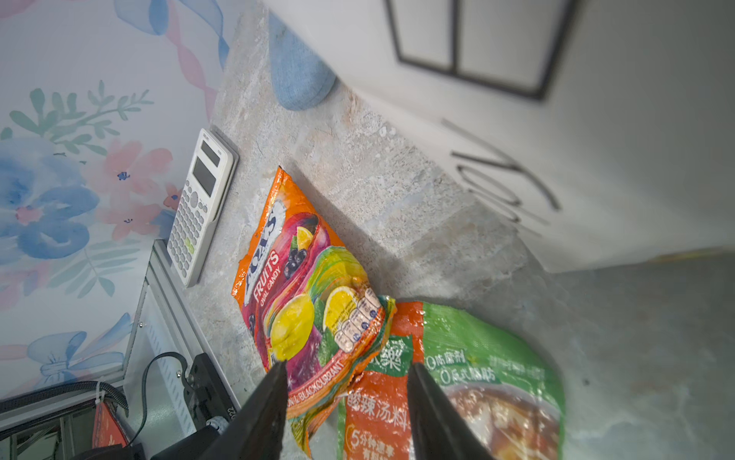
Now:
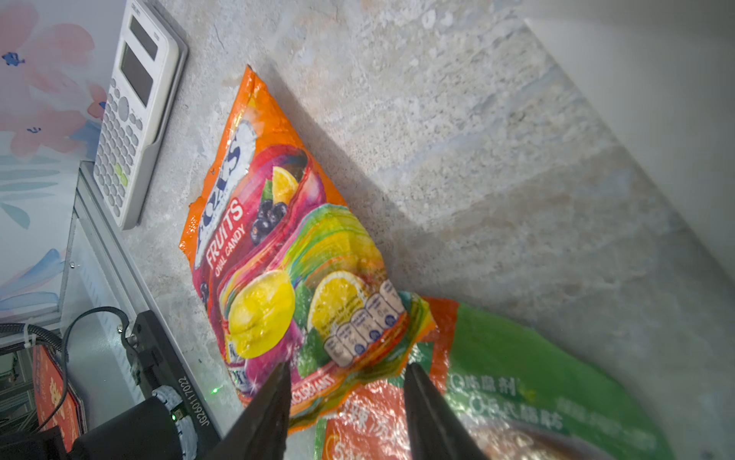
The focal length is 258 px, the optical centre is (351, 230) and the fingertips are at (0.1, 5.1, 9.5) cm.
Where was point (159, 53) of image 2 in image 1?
[221, 162]
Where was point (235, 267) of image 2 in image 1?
[274, 296]
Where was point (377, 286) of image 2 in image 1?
[363, 292]
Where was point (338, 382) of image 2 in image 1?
[346, 366]
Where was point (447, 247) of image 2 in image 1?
[411, 266]
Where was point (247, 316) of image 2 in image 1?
[283, 330]
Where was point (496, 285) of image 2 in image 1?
[444, 287]
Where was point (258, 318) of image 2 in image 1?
[291, 330]
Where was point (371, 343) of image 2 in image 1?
[363, 331]
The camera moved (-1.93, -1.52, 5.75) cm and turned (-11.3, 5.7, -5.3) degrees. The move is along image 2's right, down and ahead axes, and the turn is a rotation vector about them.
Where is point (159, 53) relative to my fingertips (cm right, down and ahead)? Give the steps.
In image 1: (221, 162)
Lens distortion: small, but non-square pixels can throw off triangulation
Depth by eye ≈ 18.3 cm
Right of the camera ≈ -13.6 cm
Down from the camera ≈ -11.7 cm
Offset = (right, down, depth) - fingertips = (-13.6, -11.7, 18.3) - (0.1, 5.1, 9.5) = (-13.7, -16.8, 8.8) cm
Between the fingers? no
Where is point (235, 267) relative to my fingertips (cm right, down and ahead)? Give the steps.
In image 1: (274, 296)
Lens distortion: small, but non-square pixels can throw off triangulation
Depth by eye ≈ 13.1 cm
Right of the camera = (x - centre x) · depth / focal length = (235 - 351) · 13.1 / 258 = -5.9 cm
Down from the camera = (y - centre y) · depth / focal length = (267 - 230) · 13.1 / 258 = 1.9 cm
Offset = (right, down, depth) - fingertips = (-5.9, 1.9, 13.1) - (0.1, 5.1, 9.5) = (-6.0, -3.2, 3.6) cm
Between the fingers? no
